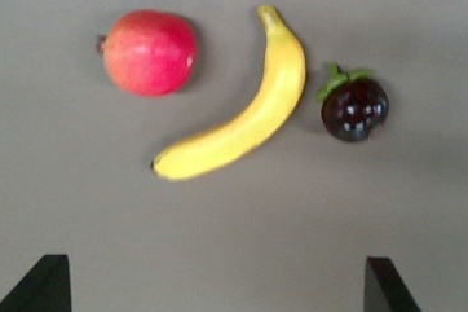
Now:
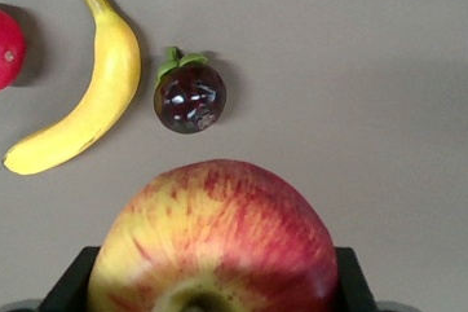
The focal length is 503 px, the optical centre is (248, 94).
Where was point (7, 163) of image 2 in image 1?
[158, 167]
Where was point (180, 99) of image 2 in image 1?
[351, 109]
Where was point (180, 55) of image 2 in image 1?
[340, 70]
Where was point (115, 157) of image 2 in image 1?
[258, 166]
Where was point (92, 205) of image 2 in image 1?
[226, 214]
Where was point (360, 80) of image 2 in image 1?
out of view
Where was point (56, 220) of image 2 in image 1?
[185, 229]
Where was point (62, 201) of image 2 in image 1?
[195, 209]
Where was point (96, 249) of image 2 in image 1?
on the gripper
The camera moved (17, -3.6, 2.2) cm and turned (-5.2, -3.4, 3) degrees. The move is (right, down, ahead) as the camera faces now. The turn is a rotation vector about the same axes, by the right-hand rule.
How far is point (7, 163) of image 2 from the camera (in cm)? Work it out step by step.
Match in image 1: (158, 167)
Lens distortion: small
Corrected for the turn = (158, 167) rotated by (5.2, 3.4, -3) degrees = (192, 124)
Parallax in x = 192 - 7 = 185 px
Pixels from centre = 192 - 248 = -56 px
Depth = (focal length * move right - pixels from centre * move ahead) / parallax = (503 * 17 - (-56) * 2.2) / 185 = (8551 - (-123.2)) / 185 = 8674.2 / 185 = 46.9 cm
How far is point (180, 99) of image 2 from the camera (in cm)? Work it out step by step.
Match in image 1: (351, 109)
Lens distortion: small
Corrected for the turn = (351, 109) rotated by (5.2, 3.4, -3) degrees = (382, 57)
Parallax in x = 382 - 180 = 202 px
Pixels from centre = 382 - 248 = 134 px
Depth = (focal length * move right - pixels from centre * move ahead) / parallax = (503 * 17 - 134 * 2.2) / 202 = (8551 - 294.8) / 202 = 8256.2 / 202 = 40.9 cm
